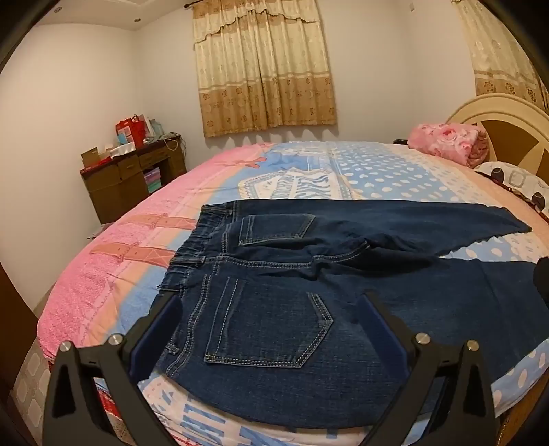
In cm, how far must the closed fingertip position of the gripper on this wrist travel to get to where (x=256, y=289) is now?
12.9

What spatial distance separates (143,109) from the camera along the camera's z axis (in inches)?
82.87

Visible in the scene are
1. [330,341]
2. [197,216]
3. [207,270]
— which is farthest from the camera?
[197,216]

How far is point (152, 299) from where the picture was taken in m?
0.277

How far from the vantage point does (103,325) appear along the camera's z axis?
23.1cm

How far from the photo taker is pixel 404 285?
9.22 inches

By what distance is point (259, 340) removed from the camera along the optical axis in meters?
0.204

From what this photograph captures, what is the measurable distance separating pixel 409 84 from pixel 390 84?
0.264 metres

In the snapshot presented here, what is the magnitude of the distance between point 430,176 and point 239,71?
2.170m

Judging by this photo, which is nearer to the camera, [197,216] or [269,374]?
[269,374]

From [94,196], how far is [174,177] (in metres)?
0.983

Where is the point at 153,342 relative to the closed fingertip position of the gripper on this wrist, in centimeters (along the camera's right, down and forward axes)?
(-4.9, 1.1, -5.9)

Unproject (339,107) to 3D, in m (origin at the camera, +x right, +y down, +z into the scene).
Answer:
(0.774, -1.378, 1.889)

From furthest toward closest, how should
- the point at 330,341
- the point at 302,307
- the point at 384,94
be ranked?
the point at 384,94, the point at 302,307, the point at 330,341

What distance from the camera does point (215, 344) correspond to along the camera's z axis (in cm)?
20.3

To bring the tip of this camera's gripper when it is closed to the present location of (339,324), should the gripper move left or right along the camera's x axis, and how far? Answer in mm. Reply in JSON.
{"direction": "right", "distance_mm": 78}

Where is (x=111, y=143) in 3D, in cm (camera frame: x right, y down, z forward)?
(-179.4, -104.3, 173.7)

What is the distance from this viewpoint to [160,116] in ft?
7.084

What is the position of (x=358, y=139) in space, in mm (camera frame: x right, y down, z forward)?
(1013, -1072, 2037)

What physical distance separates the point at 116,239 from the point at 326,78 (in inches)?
91.22

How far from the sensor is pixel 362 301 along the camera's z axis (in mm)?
96

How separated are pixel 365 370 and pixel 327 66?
2454mm

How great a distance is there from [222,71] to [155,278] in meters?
2.421

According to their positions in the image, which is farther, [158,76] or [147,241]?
[158,76]

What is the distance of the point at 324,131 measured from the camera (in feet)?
6.804

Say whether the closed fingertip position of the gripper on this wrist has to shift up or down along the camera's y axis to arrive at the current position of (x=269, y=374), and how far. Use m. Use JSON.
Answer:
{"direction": "down", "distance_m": 0.103}

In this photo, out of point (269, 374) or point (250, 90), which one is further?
point (250, 90)
